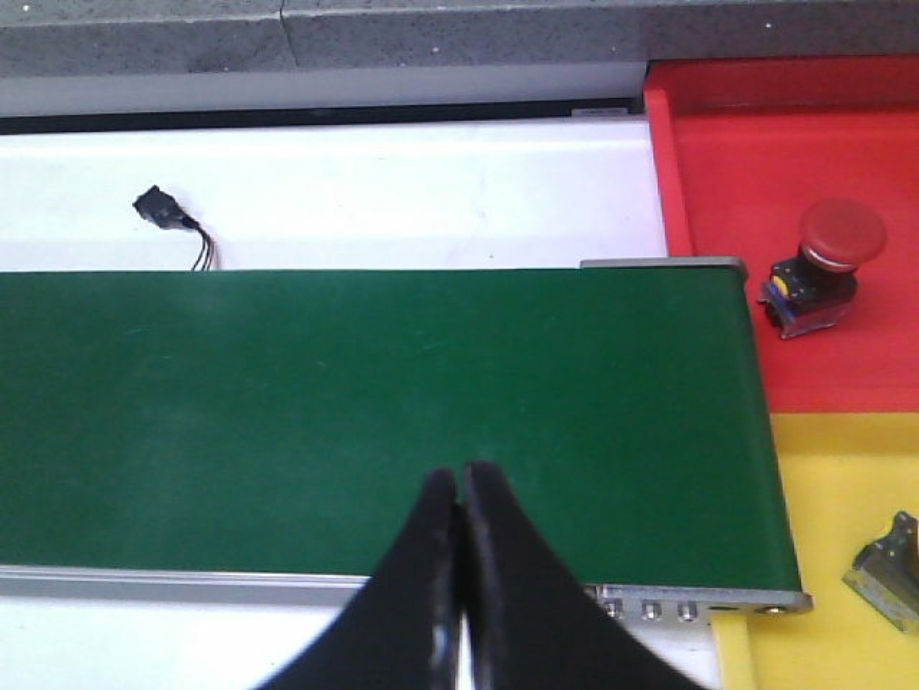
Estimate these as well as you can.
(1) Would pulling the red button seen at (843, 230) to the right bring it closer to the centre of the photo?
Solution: no
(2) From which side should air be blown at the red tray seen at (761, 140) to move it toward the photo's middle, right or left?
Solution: right
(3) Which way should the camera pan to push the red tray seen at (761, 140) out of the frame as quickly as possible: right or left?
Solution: left
